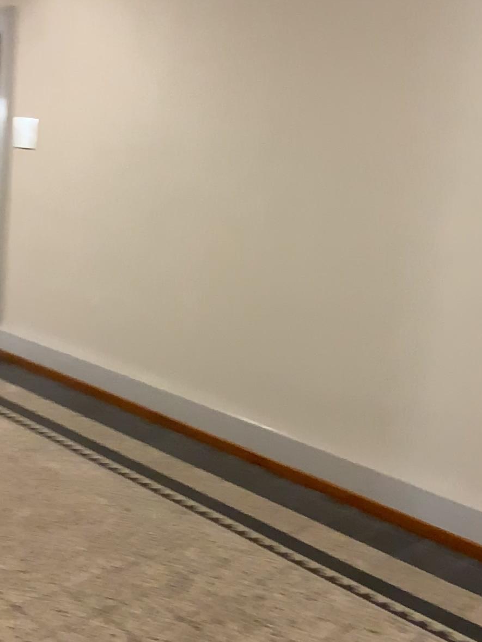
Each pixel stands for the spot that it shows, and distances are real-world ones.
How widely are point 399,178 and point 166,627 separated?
7.06ft

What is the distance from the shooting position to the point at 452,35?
3682mm

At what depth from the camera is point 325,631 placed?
10.0ft

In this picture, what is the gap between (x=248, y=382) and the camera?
15.6 feet

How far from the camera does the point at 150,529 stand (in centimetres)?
370

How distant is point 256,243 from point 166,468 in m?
1.25

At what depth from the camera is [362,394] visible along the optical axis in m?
4.19

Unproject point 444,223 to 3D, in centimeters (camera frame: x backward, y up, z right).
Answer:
(-379, 43, 89)

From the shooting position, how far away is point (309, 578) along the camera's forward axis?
134 inches

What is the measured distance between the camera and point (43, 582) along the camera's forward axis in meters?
3.21

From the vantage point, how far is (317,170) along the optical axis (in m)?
4.29

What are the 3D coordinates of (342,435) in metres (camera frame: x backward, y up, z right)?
(-4.30, -0.55, 0.49)

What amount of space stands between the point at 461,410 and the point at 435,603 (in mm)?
859

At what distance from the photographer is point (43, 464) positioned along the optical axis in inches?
170

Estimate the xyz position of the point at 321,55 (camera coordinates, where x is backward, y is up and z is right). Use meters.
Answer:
(-4.22, 1.31, 0.40)
